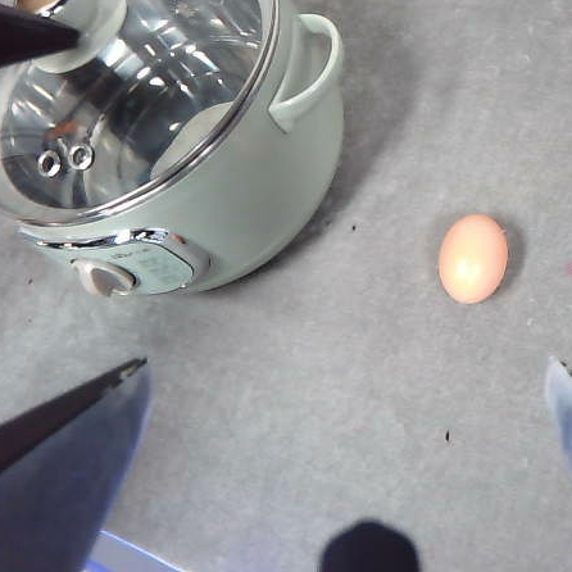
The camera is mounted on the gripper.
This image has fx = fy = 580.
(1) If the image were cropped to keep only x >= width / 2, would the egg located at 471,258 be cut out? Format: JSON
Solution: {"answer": "no"}
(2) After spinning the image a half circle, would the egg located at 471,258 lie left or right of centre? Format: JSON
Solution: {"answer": "left"}
